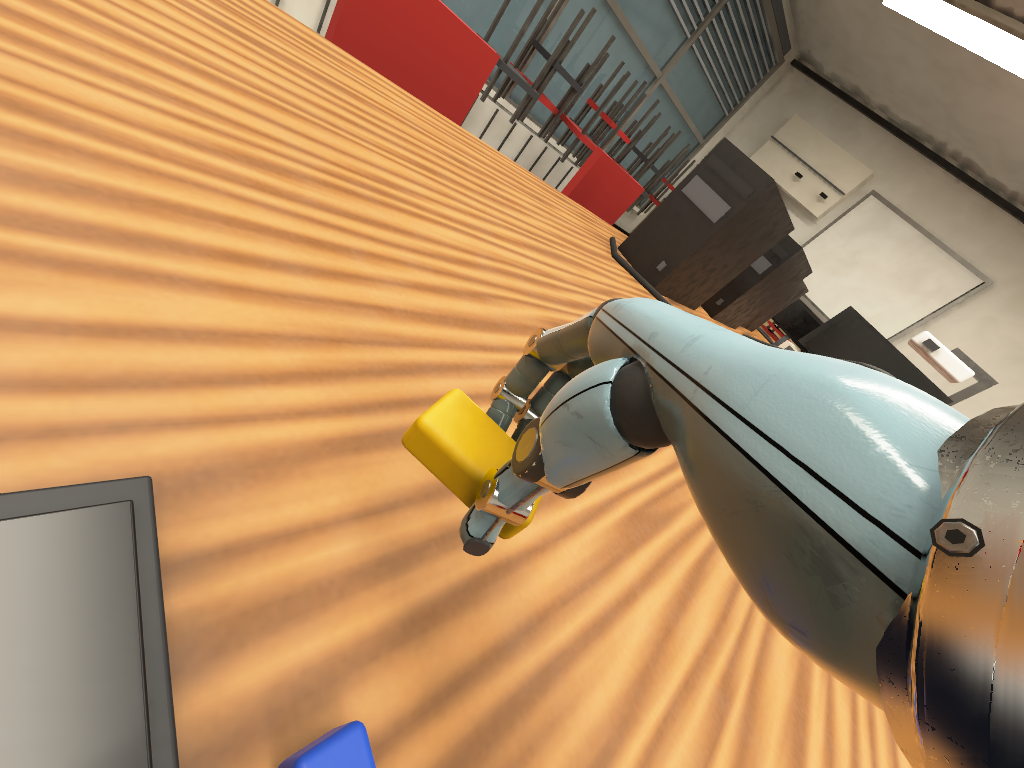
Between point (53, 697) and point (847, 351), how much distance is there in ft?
10.576

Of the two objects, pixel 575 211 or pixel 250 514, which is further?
pixel 575 211

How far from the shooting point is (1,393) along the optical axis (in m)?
0.184

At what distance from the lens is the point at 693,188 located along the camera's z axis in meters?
1.305

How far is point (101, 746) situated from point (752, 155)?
25.817ft

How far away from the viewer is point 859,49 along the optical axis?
14.760 feet

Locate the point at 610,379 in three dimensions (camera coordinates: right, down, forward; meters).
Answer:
(0.027, -0.001, 0.109)

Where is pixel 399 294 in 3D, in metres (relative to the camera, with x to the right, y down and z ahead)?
(-0.121, -0.096, 0.431)

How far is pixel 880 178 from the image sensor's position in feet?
16.731

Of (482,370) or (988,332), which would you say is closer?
(482,370)

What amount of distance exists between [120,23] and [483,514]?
2.071 feet

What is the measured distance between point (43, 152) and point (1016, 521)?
0.466 m

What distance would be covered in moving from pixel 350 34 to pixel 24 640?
1.427 metres

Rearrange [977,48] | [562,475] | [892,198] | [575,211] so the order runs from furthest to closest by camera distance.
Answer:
[892,198] > [977,48] > [575,211] > [562,475]

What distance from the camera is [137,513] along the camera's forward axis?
0.171 m

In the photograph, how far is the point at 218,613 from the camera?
7.28 inches

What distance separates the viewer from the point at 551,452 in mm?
126

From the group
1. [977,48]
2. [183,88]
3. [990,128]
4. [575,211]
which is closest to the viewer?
[183,88]

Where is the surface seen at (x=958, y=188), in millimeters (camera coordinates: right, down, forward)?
(5204, -2278, 4657)

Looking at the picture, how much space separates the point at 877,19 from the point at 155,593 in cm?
645.9

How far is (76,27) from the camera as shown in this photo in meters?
0.368

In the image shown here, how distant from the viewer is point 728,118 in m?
5.888
